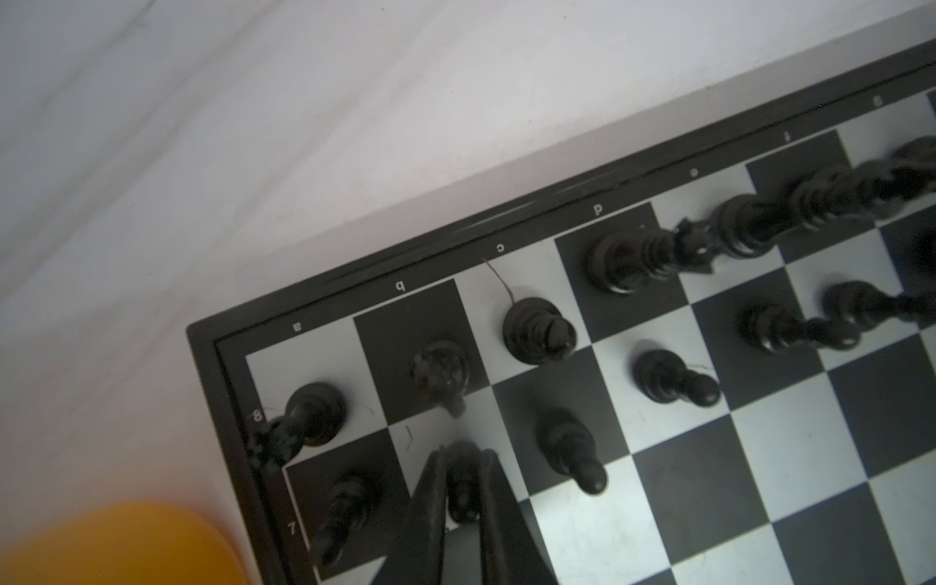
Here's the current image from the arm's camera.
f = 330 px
In the picture from the camera on the wrist, what's the up/down difference between the black pawn seen at (664, 379) and the gripper's direction line? Roughly is fine.
Up 2 cm.
How much must you move, and which ways, to put your fingers on the board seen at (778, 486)?
1) left 10 cm, down 2 cm, forward 1 cm
2) right 10 cm, down 2 cm, forward 1 cm
2) right 10 cm, down 2 cm, forward 1 cm
so is the black pawn seen at (664, 379) left of the tool tip or what
1) No
2) Yes
1) No
